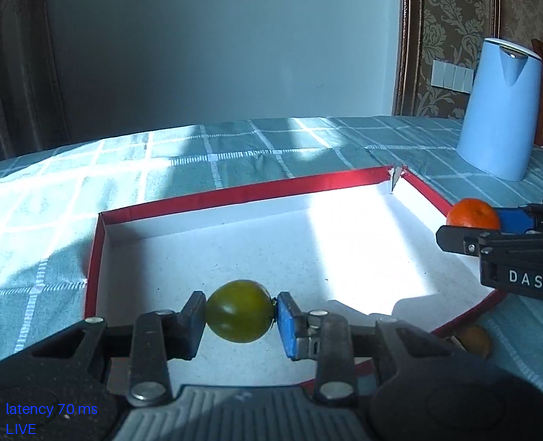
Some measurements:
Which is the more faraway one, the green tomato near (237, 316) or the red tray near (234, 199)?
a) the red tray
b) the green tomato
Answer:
a) the red tray
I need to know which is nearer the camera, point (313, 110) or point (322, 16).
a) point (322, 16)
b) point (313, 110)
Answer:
a) point (322, 16)
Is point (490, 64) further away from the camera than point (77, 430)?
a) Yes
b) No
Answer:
a) Yes
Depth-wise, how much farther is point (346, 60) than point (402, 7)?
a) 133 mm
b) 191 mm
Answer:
b) 191 mm
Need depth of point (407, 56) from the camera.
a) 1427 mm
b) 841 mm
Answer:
b) 841 mm
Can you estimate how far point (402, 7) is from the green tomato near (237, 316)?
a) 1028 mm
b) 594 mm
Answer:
a) 1028 mm
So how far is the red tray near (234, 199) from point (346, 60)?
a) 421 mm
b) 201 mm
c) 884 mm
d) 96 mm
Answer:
c) 884 mm
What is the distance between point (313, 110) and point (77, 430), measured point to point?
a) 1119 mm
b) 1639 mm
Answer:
a) 1119 mm
